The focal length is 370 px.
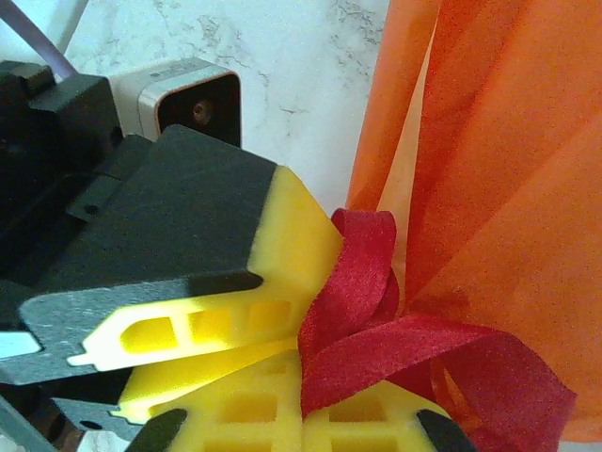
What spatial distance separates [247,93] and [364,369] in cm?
25.1

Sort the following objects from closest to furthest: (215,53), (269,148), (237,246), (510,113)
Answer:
(237,246), (510,113), (269,148), (215,53)

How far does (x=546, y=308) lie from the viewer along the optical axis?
0.376 ft

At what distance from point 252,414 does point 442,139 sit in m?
0.119

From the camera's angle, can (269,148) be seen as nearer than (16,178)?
No

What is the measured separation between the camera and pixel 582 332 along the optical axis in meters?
0.111

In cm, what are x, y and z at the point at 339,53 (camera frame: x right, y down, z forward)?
(2.5, -11.3, 23.7)

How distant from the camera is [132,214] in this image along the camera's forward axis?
0.073 metres

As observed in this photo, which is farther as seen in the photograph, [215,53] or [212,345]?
[215,53]

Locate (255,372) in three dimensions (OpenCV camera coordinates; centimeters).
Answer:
(-1.0, 3.0, 7.8)

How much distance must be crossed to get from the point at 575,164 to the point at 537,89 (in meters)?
0.031

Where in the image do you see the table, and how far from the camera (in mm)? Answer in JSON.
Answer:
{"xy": [282, 56], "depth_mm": 266}

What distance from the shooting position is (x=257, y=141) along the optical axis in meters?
0.266

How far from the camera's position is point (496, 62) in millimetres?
138

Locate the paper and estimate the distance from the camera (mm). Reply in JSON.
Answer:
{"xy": [508, 141], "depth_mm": 128}

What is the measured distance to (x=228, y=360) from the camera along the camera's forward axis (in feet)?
0.274

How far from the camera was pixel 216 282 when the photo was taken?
65 mm

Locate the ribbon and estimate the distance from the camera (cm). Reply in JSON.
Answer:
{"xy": [376, 348], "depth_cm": 7.5}

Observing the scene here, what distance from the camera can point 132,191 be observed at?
0.256 feet

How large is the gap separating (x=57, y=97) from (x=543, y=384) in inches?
5.80
